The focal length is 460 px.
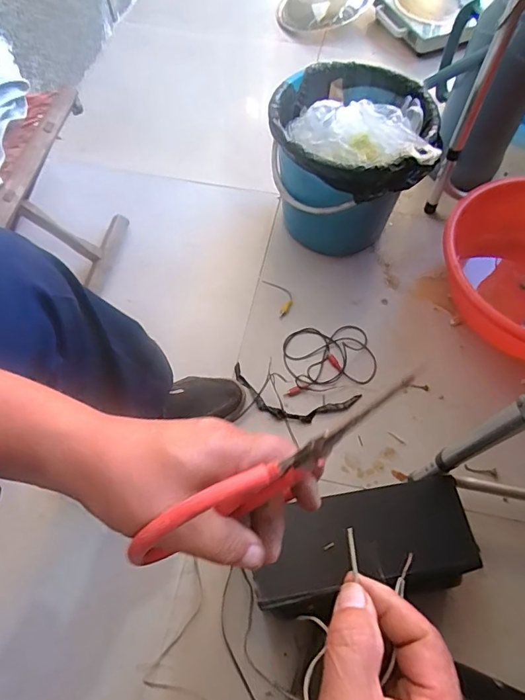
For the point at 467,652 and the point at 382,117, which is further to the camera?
the point at 382,117

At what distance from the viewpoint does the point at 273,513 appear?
0.29 metres

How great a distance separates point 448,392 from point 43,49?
1129 mm

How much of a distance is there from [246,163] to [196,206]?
64.0cm

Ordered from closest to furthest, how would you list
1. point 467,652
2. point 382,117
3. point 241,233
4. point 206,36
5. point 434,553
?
1. point 434,553
2. point 467,652
3. point 382,117
4. point 241,233
5. point 206,36

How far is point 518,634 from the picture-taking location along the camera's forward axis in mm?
625

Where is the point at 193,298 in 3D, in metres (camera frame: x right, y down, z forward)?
(-0.136, -0.101, 0.901)

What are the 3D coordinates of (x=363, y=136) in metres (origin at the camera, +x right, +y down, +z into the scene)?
(0.166, -0.352, 0.758)

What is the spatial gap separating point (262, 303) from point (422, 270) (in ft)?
1.06

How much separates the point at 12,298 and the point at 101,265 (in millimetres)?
589

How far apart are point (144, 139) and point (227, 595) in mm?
1296

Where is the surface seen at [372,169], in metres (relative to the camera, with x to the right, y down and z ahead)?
(0.166, -0.272, 0.691)

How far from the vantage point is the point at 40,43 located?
1018mm

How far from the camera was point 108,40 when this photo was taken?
4.039 feet

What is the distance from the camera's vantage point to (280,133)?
737 mm

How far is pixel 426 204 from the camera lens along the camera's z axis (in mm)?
954

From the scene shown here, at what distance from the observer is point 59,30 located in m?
1.08

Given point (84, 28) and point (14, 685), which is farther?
point (84, 28)

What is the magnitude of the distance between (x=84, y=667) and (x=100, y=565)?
0.418 feet

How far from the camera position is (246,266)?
3.054 ft

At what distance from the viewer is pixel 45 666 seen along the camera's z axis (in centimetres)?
62.9

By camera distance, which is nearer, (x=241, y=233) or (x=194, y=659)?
(x=194, y=659)

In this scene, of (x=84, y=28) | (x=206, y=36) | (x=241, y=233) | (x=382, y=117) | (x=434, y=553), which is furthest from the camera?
(x=206, y=36)
